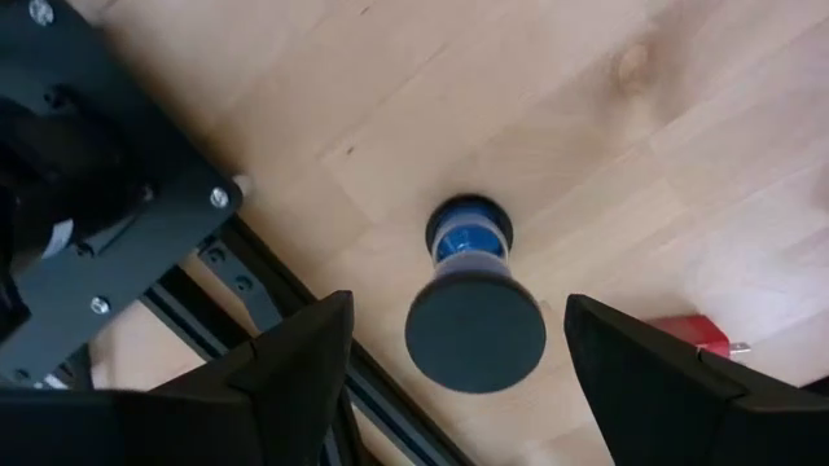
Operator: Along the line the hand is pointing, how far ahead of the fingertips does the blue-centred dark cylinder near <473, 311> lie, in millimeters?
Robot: It's 17 millimeters.
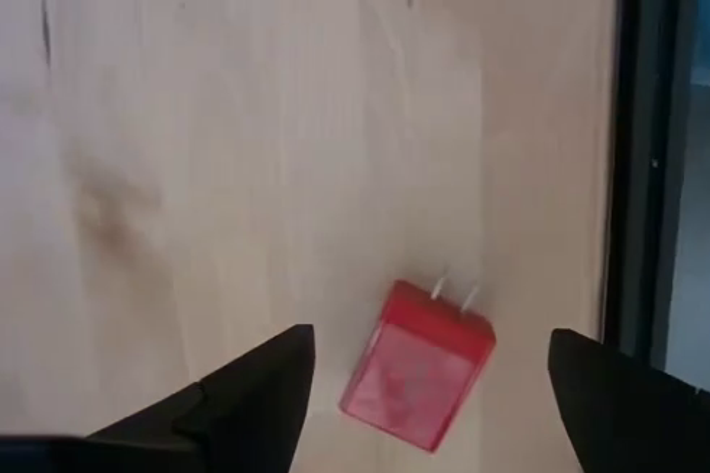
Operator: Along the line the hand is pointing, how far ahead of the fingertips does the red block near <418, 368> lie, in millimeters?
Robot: It's 64 millimeters.
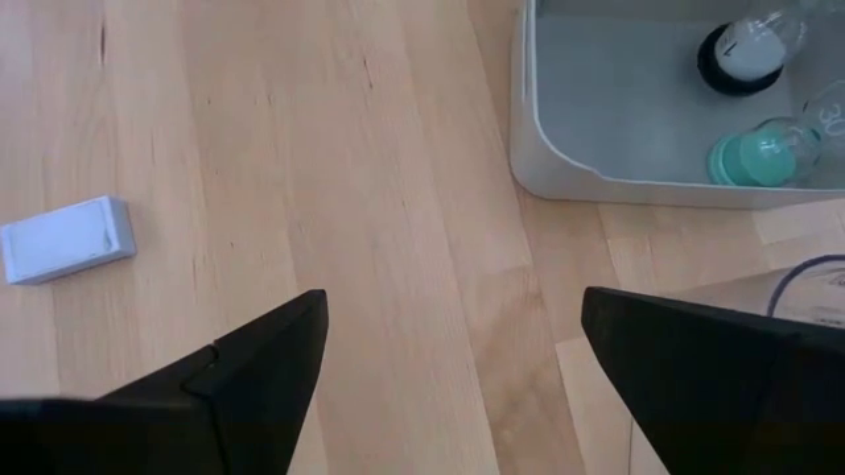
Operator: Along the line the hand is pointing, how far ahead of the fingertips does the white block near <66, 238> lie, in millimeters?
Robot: It's 129 millimeters.
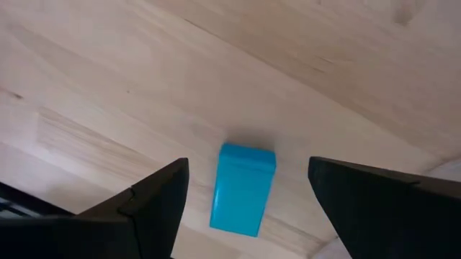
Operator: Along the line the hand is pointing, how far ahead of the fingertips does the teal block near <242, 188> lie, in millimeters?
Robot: It's 29 millimeters.
